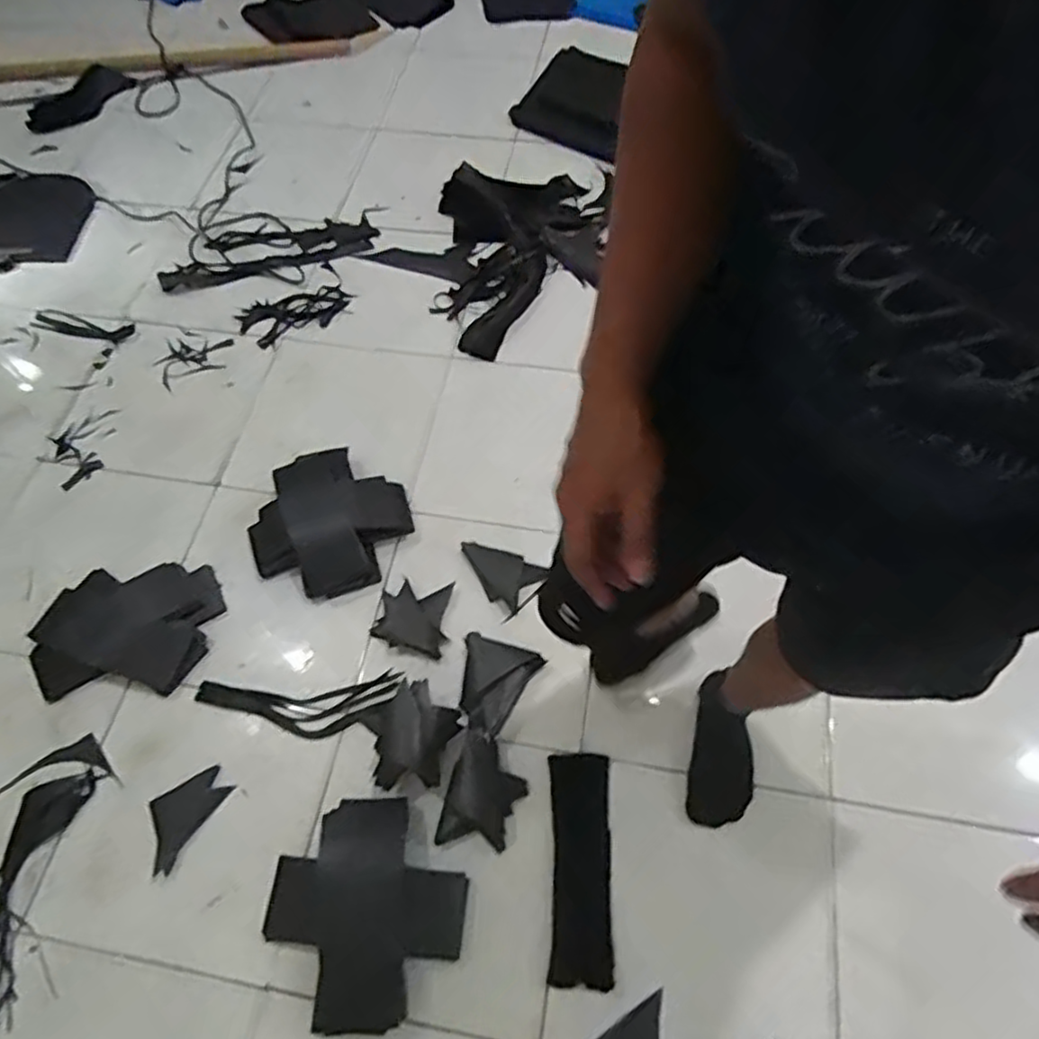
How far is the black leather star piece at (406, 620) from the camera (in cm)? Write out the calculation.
Endpoints: (370, 635), (445, 635)
Real span: about 13.5 cm
Span in pixels = 445 - 370 = 75 px
Focal length: about 700 px
Depth = focal length * real span / span in pixels = 700 * 13.5 / 75 = 126.0 cm
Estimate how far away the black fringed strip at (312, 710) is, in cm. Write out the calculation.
Endpoints: (194, 700), (398, 689)
Real span: about 34.6 cm
Span in pixels = sqrt((398 - 194)^2 + (700 - 689)^2) = 204 px
Depth = focal length * real span / span in pixels = 700 * 34.6 / 204 = 118.7 cm
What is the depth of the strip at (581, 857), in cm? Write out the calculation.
Endpoints: (581, 752), (581, 986)
Real span: about 36.0 cm
Span in pixels = 986 - 752 = 234 px
Depth = focal length * real span / span in pixels = 700 * 36.0 / 234 = 107.7 cm
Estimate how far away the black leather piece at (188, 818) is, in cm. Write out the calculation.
Endpoints: (224, 785), (154, 877)
Real span: about 18.6 cm
Span in pixels = sqrt((224 - 154)^2 + (877 - 785)^2) = 116 px
Depth = focal length * real span / span in pixels = 700 * 18.6 / 116 = 112.2 cm
